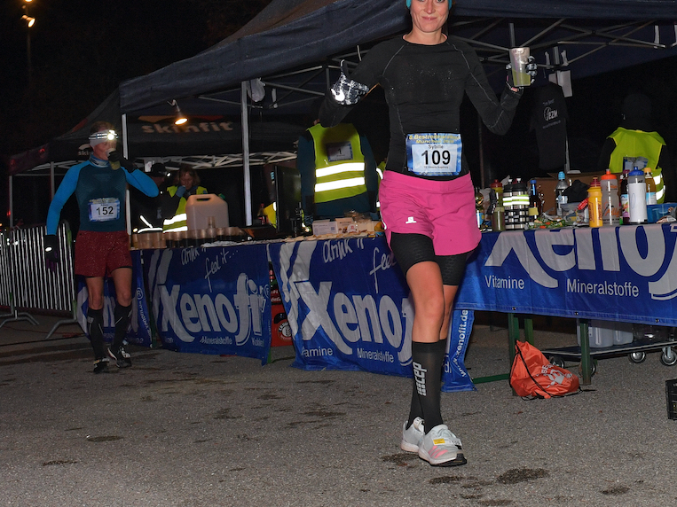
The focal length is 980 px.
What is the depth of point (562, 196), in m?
6.84
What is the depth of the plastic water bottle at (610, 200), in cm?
594.1
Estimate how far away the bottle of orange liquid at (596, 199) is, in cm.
593.4
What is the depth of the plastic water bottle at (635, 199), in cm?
569.5
